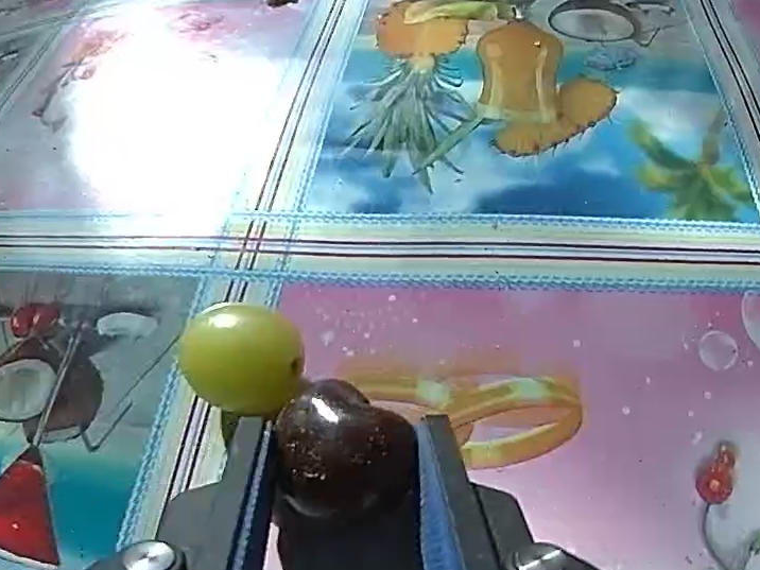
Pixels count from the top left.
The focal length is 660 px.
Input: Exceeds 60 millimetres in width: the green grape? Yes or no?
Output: no
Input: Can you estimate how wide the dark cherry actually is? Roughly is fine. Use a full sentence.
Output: In reality, the dark cherry is 23 millimetres wide.
